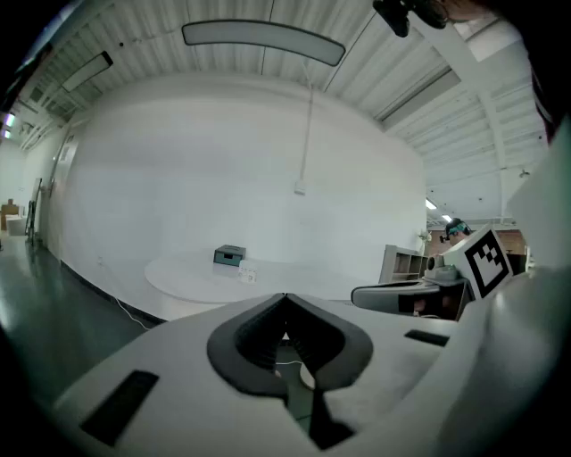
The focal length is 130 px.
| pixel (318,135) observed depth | 1.06 metres |
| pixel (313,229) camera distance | 1.04 metres |
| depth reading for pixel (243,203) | 0.93 metres |
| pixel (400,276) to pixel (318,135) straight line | 1.65 metres |
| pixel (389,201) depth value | 1.24 metres |
